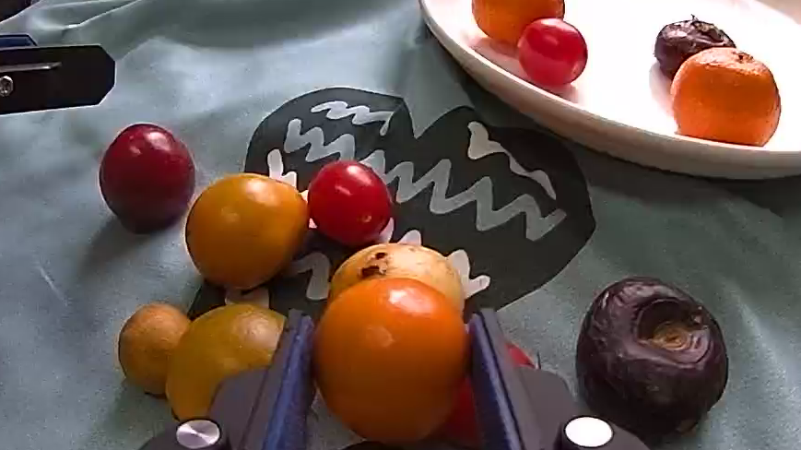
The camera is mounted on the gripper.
If the image were mirrored left-to-right, which side would the dark fruit @ (649, 349) be on relative to the orange @ (388, 340), left or right? left
Does moving the dark fruit @ (649, 349) leftward, as the camera sees it, eat into the gap between it and the orange @ (388, 340)? yes
Reading the picture upward from its lower edge, which comes last, the orange @ (388, 340) or the cherry tomato @ (347, 195)? the cherry tomato
